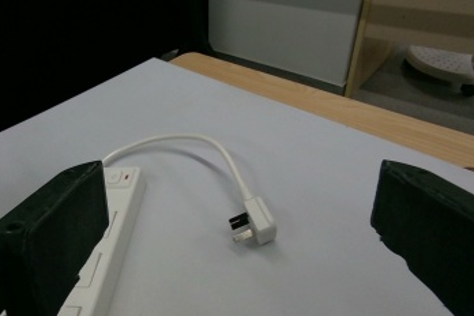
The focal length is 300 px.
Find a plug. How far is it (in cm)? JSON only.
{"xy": [256, 217], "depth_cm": 24.9}
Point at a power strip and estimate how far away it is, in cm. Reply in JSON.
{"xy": [87, 301], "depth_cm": 22.0}
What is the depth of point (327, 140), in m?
0.36
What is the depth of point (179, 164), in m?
0.36
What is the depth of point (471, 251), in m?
0.06
